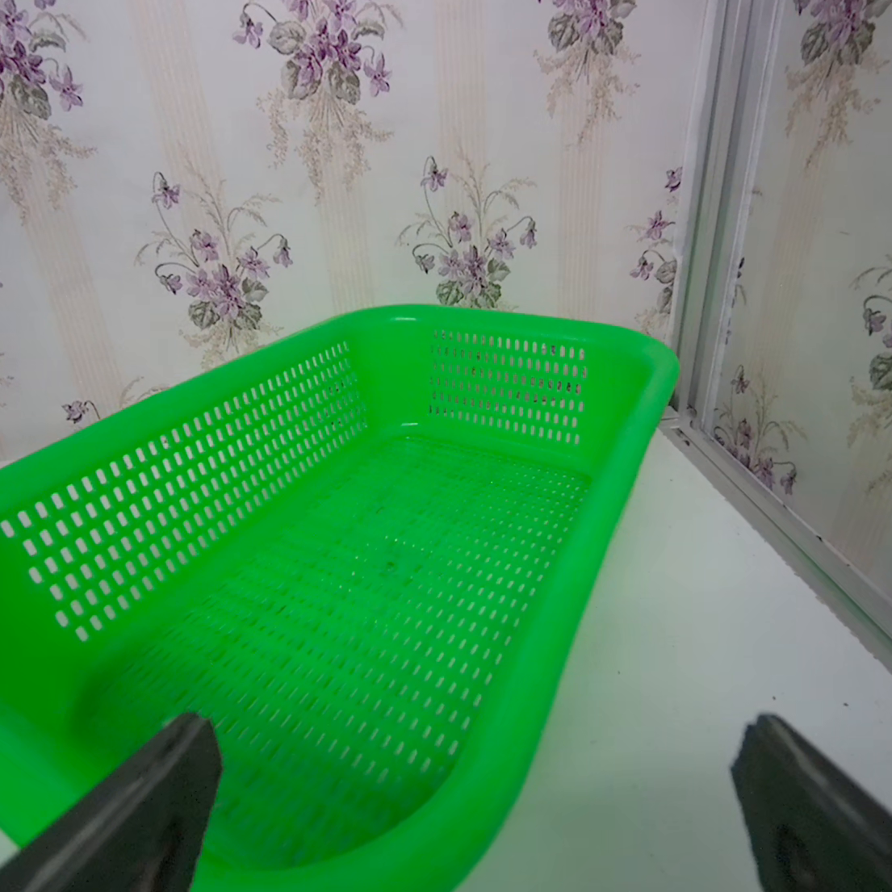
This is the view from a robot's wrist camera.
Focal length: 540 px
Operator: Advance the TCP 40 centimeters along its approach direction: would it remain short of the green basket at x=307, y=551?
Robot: Nope.
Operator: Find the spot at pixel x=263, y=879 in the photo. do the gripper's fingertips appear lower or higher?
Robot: In the photo, the gripper's fingertips appear higher than the spot at pixel x=263, y=879.
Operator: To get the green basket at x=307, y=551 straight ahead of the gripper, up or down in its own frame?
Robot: Move the gripper down.
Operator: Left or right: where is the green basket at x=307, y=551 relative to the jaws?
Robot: Left, no doubt.
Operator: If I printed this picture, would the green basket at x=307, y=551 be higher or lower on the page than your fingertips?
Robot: The green basket at x=307, y=551 is higher in the picture.
